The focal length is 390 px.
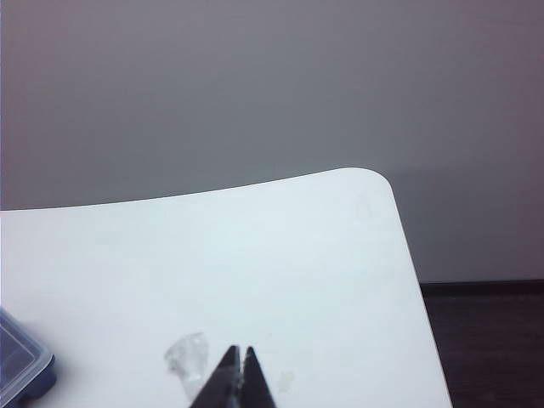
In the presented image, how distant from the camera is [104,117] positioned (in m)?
0.788

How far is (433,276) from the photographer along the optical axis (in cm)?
107.2

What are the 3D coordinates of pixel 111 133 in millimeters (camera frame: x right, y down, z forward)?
(-346, -146, 813)

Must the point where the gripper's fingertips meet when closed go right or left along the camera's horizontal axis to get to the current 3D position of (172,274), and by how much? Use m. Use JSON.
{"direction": "left", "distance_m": 0.098}

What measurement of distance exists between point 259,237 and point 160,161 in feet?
1.689

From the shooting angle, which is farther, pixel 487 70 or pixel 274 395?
pixel 487 70

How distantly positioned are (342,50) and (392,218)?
385 mm

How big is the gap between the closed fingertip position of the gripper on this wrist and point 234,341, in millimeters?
243

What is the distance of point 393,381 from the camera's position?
27.6 centimetres

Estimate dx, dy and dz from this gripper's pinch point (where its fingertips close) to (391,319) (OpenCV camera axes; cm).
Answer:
(10.2, 5.8, 22.0)

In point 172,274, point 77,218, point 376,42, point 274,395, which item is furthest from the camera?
point 376,42

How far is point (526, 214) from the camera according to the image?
2.870 ft

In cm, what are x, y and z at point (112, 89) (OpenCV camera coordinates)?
(-31.5, -21.7, 74.6)

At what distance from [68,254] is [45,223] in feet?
0.296

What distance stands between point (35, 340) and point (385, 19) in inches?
25.36

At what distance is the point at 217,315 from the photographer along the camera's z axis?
34.7cm

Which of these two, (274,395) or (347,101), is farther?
(347,101)

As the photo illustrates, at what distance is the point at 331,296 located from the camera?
0.343 meters

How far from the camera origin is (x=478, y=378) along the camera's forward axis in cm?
96.4

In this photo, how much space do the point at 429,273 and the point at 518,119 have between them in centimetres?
48.6

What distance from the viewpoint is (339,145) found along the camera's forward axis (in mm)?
798

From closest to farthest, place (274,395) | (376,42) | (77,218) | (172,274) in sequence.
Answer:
1. (274,395)
2. (172,274)
3. (77,218)
4. (376,42)

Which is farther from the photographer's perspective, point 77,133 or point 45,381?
point 77,133

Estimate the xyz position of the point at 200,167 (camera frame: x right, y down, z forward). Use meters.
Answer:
(-0.171, -0.080, 0.861)

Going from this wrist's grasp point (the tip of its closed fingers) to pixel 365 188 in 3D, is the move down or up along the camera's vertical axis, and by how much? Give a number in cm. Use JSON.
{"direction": "up", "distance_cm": 5.4}

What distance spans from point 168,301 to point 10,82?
640 millimetres

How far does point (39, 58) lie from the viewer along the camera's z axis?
0.707 m
